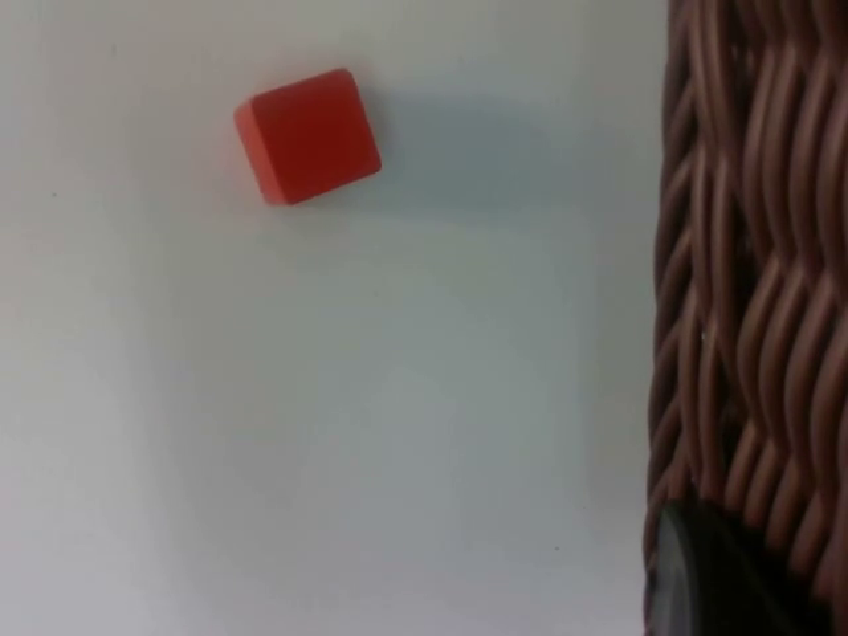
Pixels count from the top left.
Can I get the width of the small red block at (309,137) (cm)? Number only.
3.6

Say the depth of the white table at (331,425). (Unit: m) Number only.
0.262

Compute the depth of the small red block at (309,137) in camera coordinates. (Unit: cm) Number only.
21.8

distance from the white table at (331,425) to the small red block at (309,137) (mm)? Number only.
94

